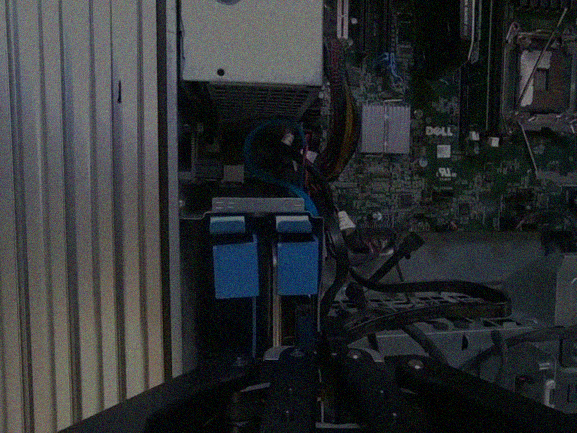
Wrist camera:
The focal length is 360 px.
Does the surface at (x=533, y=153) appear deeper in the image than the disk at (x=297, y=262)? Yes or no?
yes

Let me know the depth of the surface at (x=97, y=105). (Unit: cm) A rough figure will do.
30 centimetres

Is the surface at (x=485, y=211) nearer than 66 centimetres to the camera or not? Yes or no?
yes

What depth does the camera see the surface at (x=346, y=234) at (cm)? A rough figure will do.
31 centimetres

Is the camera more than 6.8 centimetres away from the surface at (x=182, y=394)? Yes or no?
yes

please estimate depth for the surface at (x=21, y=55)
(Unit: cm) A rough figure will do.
29 centimetres

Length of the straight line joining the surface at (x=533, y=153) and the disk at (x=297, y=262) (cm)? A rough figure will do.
29 centimetres

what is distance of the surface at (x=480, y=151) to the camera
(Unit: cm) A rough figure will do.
33 centimetres

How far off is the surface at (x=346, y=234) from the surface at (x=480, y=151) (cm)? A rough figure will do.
15 centimetres

